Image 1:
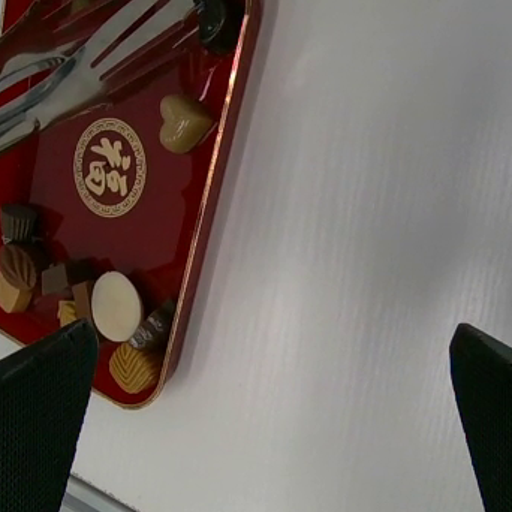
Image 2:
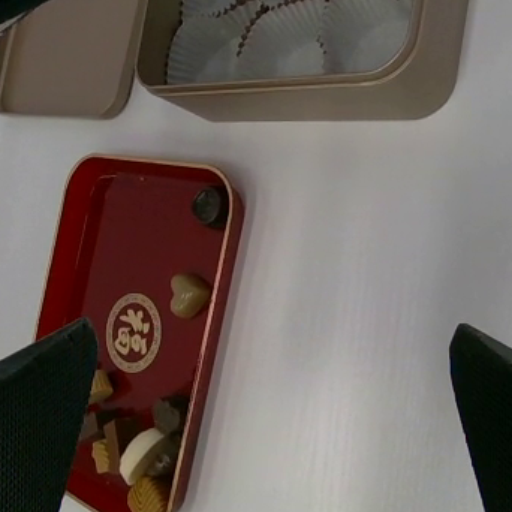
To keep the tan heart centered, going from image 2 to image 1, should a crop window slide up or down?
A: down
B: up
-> B
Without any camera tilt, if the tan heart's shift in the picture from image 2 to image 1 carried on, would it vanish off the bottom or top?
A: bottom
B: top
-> B
